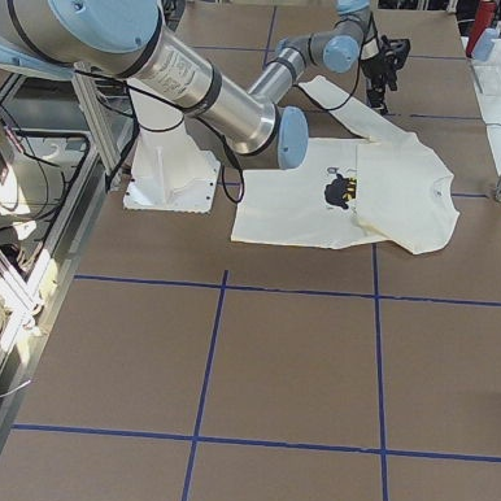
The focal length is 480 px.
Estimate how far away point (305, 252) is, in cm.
132.1
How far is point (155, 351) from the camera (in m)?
1.147
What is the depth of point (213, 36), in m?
2.016
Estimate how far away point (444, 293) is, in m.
1.248
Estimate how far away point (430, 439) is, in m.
1.026
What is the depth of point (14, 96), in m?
1.872
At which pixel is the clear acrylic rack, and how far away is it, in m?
(492, 61), 1.939 m
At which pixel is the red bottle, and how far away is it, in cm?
(482, 22), 198.7 cm
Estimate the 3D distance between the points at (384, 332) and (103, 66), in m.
0.824
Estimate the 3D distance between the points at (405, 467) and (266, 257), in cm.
64.1
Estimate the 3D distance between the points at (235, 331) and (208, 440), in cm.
27.7
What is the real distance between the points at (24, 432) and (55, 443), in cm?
7.6
